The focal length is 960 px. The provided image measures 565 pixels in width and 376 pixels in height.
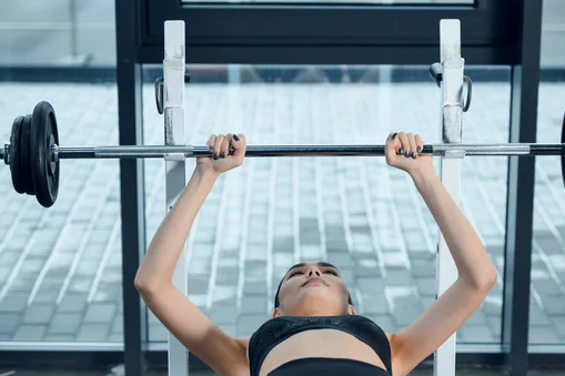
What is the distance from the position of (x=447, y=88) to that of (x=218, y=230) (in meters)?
1.12

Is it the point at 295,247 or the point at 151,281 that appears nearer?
the point at 151,281

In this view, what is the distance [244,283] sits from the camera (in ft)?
9.93

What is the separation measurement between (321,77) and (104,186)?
0.77m

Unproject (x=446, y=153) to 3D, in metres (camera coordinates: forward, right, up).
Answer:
(2.07, 0.36, 0.07)

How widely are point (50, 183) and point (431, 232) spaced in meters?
1.41

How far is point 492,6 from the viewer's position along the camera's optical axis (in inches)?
107

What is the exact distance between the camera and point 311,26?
2.73m

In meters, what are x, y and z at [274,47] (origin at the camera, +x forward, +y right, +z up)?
(2.74, -0.02, 0.40)

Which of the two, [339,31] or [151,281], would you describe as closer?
[151,281]

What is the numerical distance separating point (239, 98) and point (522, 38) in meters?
0.85

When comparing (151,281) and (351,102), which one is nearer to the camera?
(151,281)

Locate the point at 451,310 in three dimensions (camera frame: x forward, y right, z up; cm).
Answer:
(198, 35, -25)

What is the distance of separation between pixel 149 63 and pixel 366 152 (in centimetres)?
96

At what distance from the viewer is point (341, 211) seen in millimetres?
3015

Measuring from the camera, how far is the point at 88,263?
9.93ft

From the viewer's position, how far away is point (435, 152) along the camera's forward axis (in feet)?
6.73

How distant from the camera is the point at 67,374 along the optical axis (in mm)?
2910

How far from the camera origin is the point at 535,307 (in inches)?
119

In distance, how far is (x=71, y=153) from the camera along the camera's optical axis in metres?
2.06

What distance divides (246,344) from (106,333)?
42.1 inches
